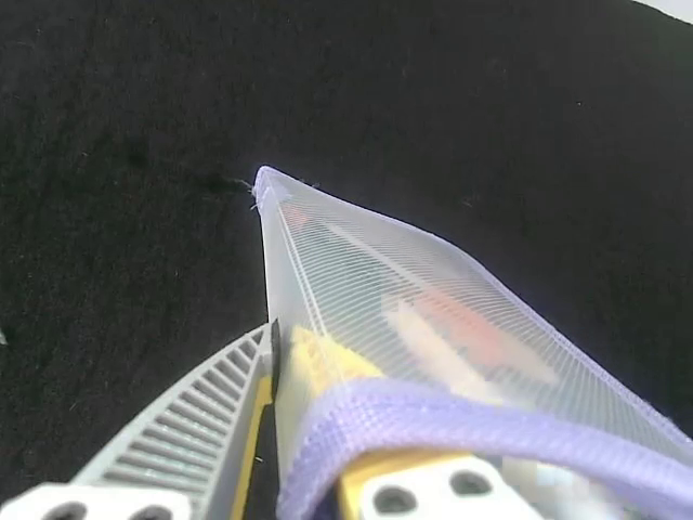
(1) Need depth of the surface at 654,358 from the camera. Tell me briefly.
Solution: Roughly 32.0 cm from the viewpoint.
(2) camera to the surface at 72,408 distance pls
Tell me briefly.
Solution: 23.3 cm.
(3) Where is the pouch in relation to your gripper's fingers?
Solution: The edge of the pouch is between the two gripper fingers.
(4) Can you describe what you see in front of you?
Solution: A translucent pouch with a light purple fabric edge is held up at the gripper, above a dark, fuzzy-looking surface. Blurry pale and reddish shapes show through the pouch. Parts of the gripper's grey, white and yellow fingers are visible at the bottom.
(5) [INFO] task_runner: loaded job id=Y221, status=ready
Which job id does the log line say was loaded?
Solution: Y221
(6) Tell me the distance between the surface at 72,408 and the spot at 130,130. Tell me briefly.
Solution: About 14.5 cm apart.
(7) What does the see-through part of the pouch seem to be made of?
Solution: It seems to be made of clear, flexible plastic with a fine ribbed pattern.
